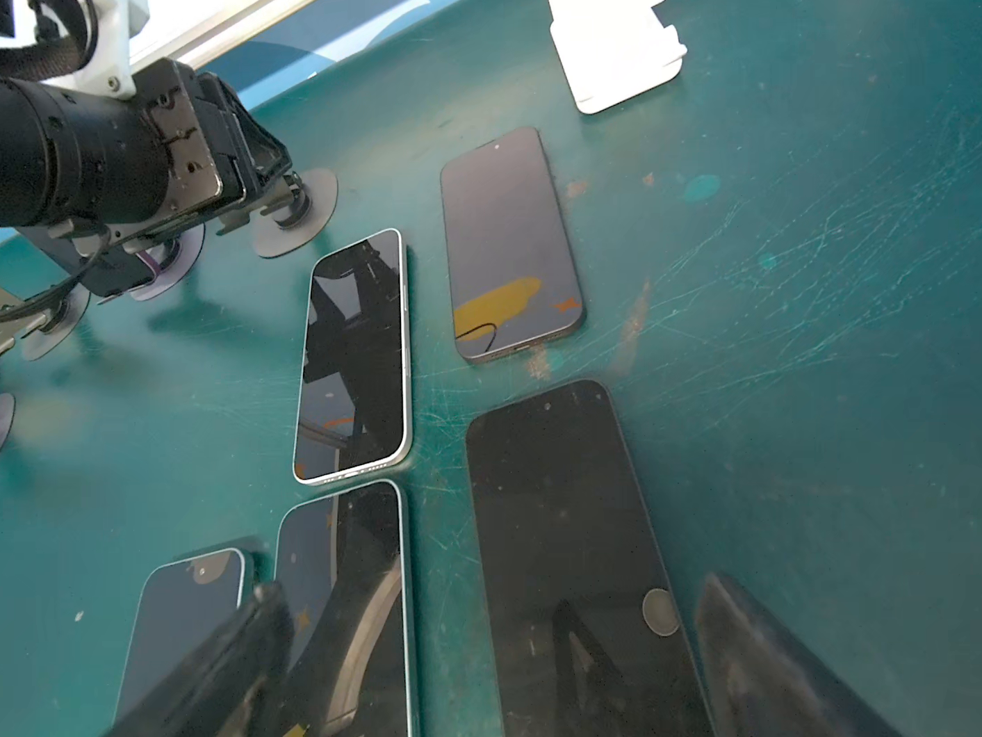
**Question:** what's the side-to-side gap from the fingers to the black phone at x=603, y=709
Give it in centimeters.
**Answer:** Right 4.1 cm.

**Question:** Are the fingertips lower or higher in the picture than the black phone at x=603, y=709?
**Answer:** Higher.

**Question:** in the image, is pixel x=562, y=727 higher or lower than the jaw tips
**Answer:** Lower.

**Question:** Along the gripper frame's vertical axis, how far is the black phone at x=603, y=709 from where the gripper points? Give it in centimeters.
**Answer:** Down 8.9 cm.

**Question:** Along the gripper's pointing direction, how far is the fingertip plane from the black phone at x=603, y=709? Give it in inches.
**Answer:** Approx. 1.0 in.

